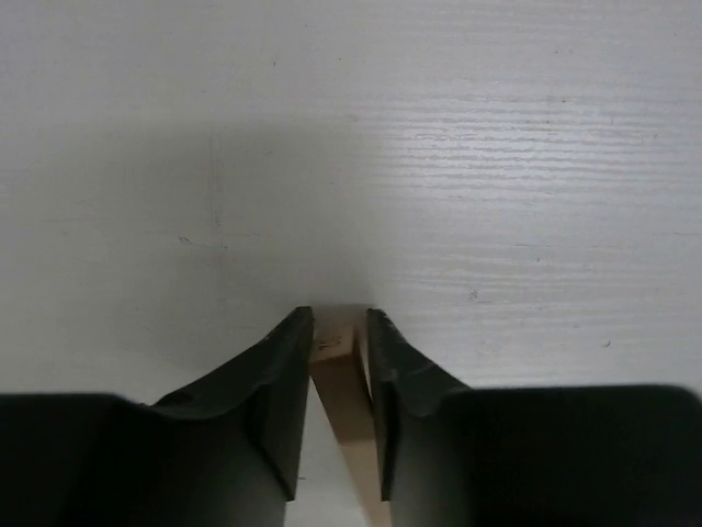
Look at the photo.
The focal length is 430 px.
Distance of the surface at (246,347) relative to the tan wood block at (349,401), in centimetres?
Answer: 4.5
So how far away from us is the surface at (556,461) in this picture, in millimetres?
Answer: 30
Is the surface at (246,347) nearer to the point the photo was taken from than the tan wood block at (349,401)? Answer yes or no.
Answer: No
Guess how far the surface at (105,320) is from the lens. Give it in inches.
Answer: 5.9
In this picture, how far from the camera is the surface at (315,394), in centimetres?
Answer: 15.6
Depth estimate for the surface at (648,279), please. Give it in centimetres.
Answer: 14.7
